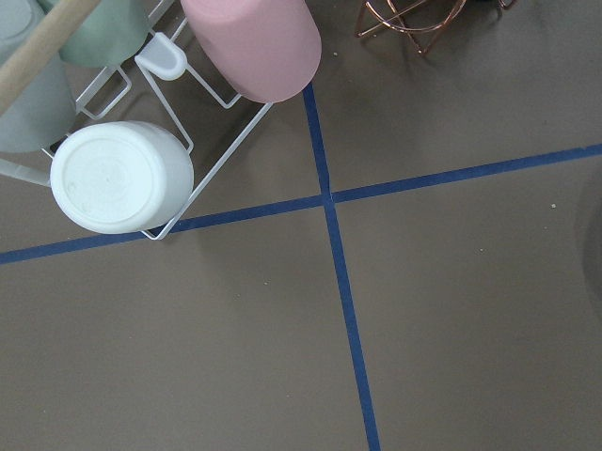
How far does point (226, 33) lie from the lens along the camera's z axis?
0.807 feet

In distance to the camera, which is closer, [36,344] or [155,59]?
[155,59]

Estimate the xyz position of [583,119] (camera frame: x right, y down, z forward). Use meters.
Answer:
(0.255, -0.098, 0.394)

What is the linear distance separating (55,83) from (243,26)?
4.71 inches

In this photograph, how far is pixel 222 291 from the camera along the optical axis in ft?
1.26

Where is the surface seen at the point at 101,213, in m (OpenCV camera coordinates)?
(-0.105, -0.008, 0.229)

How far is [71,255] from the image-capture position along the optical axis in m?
0.38

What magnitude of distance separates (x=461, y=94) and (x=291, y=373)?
0.954 ft

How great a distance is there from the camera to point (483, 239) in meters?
0.39

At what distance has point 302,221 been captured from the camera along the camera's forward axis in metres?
0.39

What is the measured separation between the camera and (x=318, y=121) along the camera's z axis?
0.39m

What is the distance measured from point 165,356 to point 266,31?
10.91 inches

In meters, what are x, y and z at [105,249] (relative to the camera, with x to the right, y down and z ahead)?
(-0.171, 0.019, 0.382)

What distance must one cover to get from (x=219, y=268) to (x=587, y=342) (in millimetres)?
333

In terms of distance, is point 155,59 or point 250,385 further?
point 250,385

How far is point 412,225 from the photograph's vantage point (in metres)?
0.39

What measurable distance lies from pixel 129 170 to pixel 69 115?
9.4 cm

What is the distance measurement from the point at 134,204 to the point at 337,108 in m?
0.22

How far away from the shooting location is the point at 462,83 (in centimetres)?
39.3

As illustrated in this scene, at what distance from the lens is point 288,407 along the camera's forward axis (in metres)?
0.38

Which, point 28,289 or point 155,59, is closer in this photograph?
point 155,59
